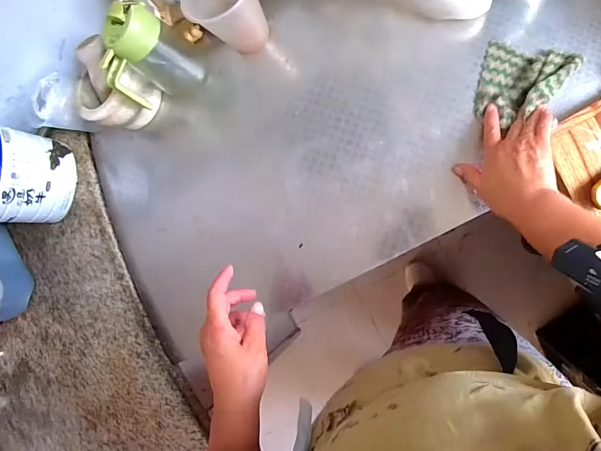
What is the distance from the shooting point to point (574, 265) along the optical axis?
26.6 cm

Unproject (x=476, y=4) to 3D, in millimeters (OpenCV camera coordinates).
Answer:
(203, -282, 433)

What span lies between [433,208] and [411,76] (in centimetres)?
16.8

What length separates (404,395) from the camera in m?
0.247

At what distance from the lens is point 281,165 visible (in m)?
0.521

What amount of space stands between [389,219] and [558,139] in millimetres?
228

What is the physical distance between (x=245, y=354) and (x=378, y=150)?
282mm

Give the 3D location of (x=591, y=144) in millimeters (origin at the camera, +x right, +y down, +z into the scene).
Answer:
(346, -100, 403)

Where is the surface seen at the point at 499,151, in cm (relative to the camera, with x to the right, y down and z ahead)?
(21.1, -8.1, 40.4)

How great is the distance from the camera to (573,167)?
1.346 ft

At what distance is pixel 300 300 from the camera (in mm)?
535

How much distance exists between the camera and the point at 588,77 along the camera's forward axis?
0.421m

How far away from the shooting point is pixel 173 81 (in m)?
0.561

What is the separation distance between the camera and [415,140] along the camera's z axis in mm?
479

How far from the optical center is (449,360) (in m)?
0.364
